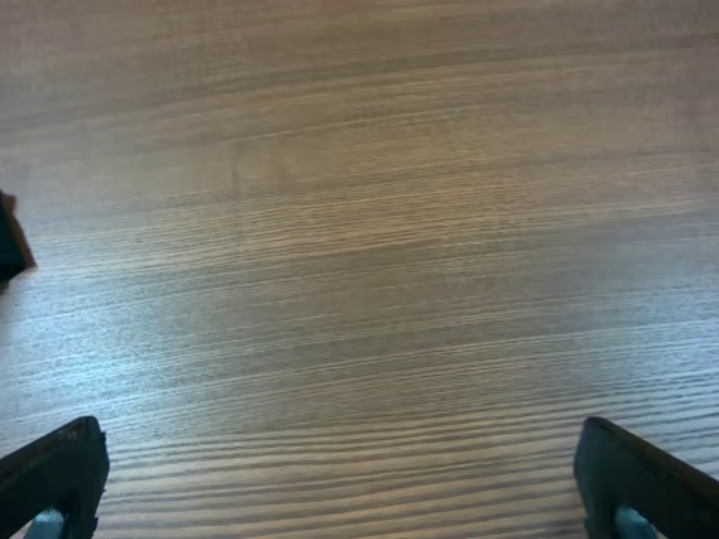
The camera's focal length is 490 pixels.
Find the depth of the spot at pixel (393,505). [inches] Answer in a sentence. The distance between the lens and the spot at pixel (393,505) is 12.3 inches.
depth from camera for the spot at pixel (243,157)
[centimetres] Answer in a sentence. The estimated depth of the spot at pixel (243,157) from the camera is 38.0 centimetres.
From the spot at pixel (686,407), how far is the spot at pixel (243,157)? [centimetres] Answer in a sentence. The segment joining the spot at pixel (686,407) and the spot at pixel (243,157) has a length of 36.7 centimetres.
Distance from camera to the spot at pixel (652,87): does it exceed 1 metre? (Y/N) N
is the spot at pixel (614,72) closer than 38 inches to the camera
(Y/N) Y
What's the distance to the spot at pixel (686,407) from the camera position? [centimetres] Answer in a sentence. The spot at pixel (686,407) lies at roughly 33.6 centimetres from the camera.
